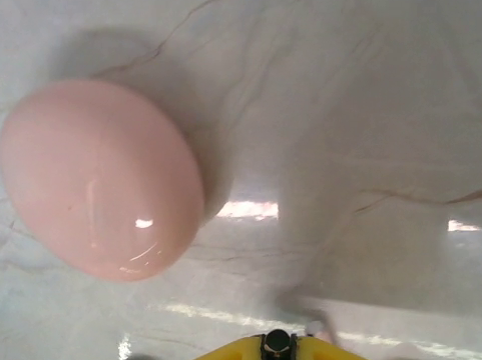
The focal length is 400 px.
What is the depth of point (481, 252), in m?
0.085
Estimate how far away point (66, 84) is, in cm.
8.1
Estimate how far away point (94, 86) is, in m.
0.080
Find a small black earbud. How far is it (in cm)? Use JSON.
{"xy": [277, 352], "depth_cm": 8.3}
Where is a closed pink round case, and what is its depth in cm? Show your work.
Pixel: (102, 192)
Opposite edges: (19, 104), (185, 250)
Size in pixels = sqrt((185 - 19)^2 + (250 - 104)^2) = 221 px
Real size ≈ 4.7 cm
Depth = focal length * real size / size in pixels = 400 * 4.7 / 221 = 8.5 cm
